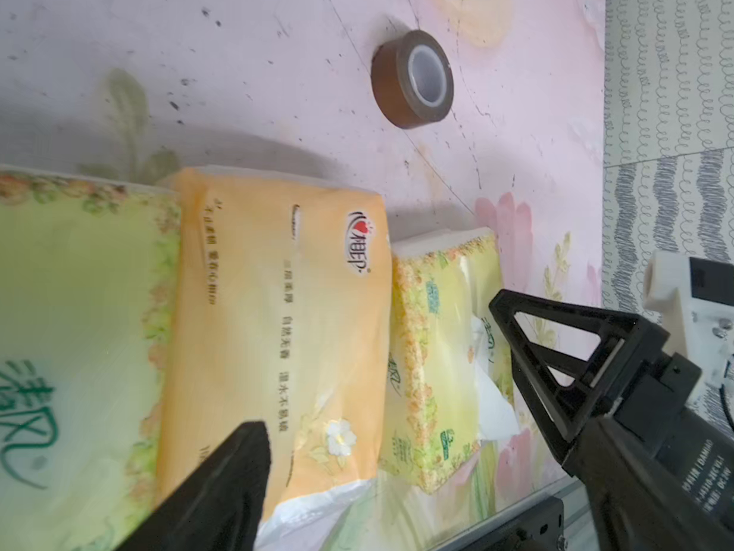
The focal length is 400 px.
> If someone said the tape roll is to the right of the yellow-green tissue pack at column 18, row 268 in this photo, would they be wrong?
no
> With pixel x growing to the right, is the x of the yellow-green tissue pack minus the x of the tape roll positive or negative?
negative
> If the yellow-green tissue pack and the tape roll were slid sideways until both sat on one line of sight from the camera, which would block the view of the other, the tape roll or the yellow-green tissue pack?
the yellow-green tissue pack
